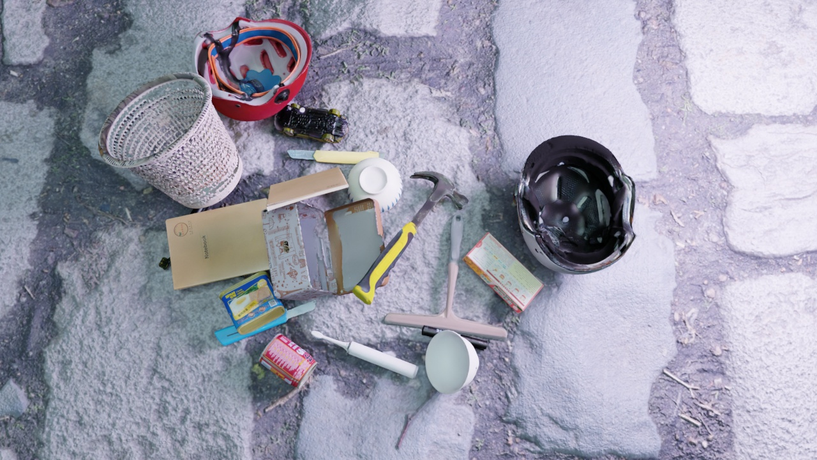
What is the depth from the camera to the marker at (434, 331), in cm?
115.7
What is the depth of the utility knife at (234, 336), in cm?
115.4
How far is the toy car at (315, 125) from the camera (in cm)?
123.8
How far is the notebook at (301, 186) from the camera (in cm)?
113.0
